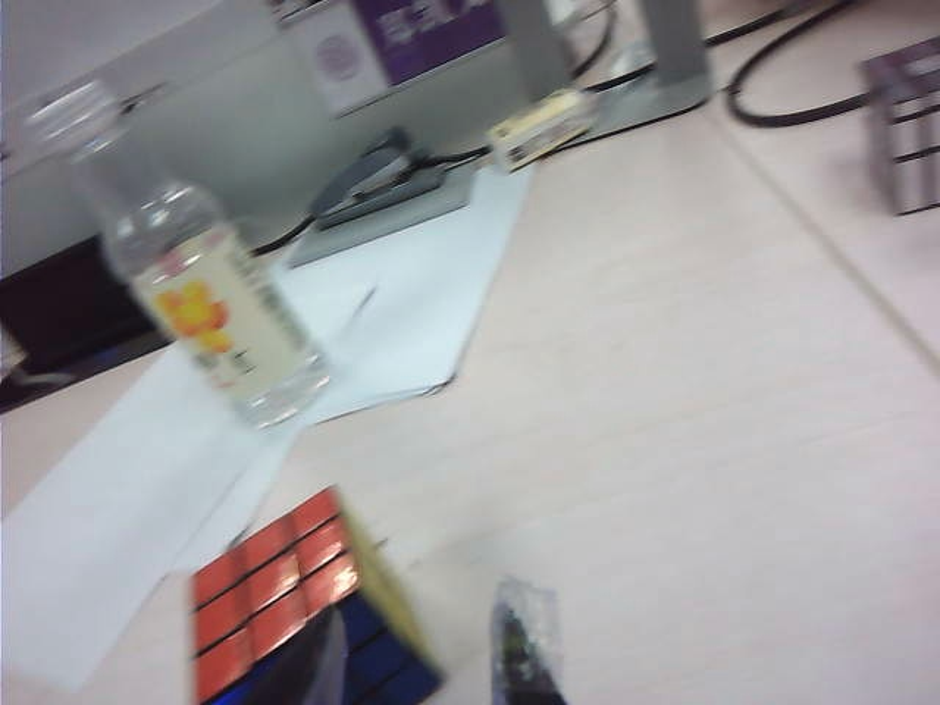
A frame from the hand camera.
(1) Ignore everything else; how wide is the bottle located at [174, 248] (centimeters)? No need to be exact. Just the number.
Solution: 6
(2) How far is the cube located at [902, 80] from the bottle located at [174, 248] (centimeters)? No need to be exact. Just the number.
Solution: 35
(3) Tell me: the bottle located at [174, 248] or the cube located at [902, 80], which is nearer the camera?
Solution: cube
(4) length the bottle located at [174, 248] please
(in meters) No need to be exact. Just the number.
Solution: 0.20
